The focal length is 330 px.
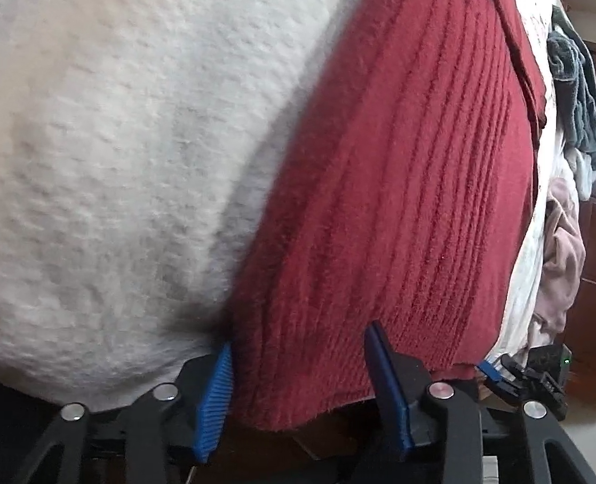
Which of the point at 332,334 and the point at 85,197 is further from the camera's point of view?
the point at 332,334

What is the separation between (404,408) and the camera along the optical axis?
7.3 centimetres

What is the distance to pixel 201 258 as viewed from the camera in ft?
0.299

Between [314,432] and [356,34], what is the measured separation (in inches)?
24.63

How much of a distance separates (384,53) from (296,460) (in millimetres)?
616

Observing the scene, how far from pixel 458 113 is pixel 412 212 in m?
0.090

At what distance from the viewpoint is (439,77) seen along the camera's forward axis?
15.9cm

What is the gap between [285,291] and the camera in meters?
0.108

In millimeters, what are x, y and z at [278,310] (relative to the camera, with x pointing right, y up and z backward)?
(-6, -23, -108)

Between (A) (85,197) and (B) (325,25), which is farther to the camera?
(B) (325,25)

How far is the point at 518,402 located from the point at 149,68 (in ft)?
1.943

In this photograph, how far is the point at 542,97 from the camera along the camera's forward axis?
16.86 inches

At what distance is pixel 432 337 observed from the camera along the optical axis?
22.5 centimetres

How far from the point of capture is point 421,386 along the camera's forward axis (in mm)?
81

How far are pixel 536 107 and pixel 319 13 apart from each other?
481 millimetres

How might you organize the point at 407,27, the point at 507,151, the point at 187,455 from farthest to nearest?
the point at 507,151 > the point at 407,27 > the point at 187,455

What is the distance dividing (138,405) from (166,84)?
0.080 metres

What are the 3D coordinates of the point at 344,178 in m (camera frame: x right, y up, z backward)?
(0.017, 0.023, -0.116)

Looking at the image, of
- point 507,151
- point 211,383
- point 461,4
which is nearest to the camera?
point 211,383

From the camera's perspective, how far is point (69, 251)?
67mm

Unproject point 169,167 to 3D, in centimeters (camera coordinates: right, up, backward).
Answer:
(-3.2, 1.9, -7.6)

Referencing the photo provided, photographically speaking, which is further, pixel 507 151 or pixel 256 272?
pixel 507 151

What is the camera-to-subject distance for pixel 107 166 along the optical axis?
0.217 feet
